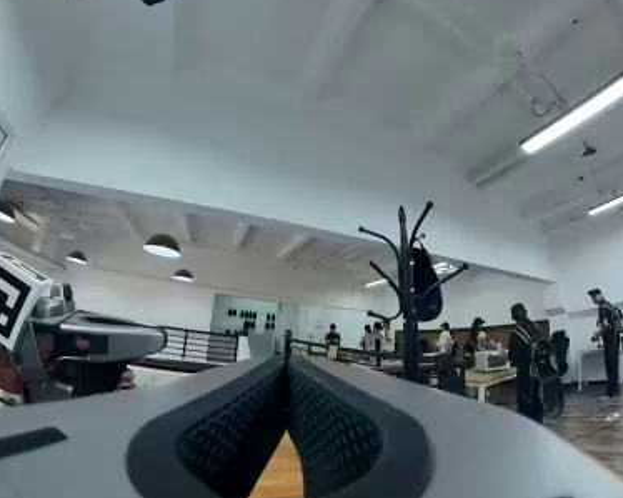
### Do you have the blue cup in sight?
no

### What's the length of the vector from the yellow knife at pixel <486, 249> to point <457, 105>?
yellow knife not visible

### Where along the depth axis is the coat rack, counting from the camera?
approx. 0.79 metres

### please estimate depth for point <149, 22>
approx. 1.49 metres

